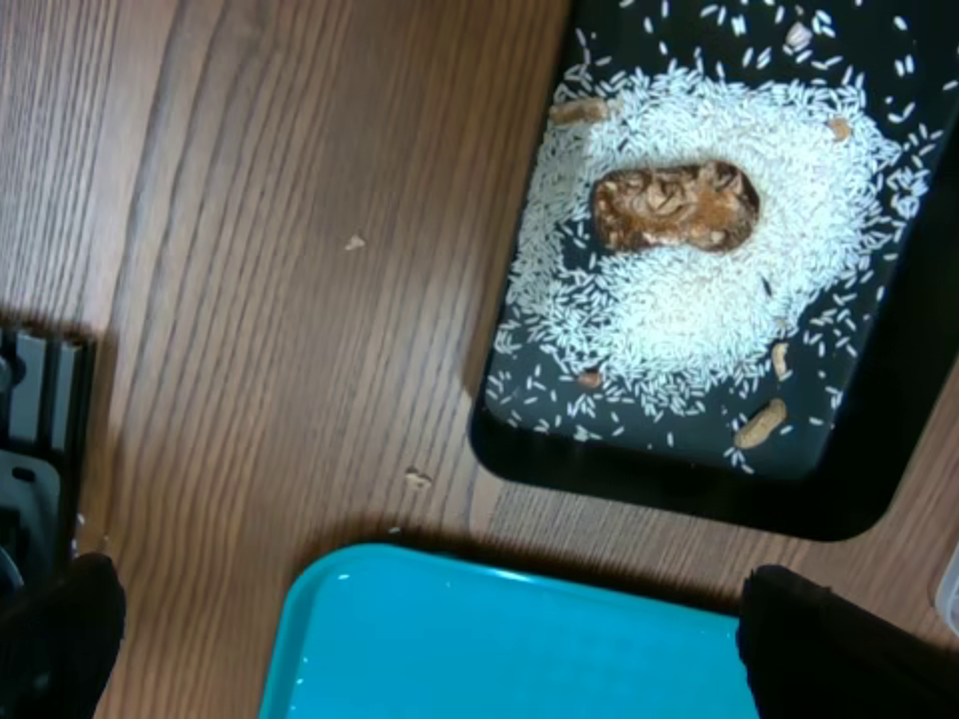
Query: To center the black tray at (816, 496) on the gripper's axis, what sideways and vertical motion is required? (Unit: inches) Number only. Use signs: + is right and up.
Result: (7.2, -4.7)
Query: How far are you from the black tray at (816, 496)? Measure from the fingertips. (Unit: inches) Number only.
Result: 11.1
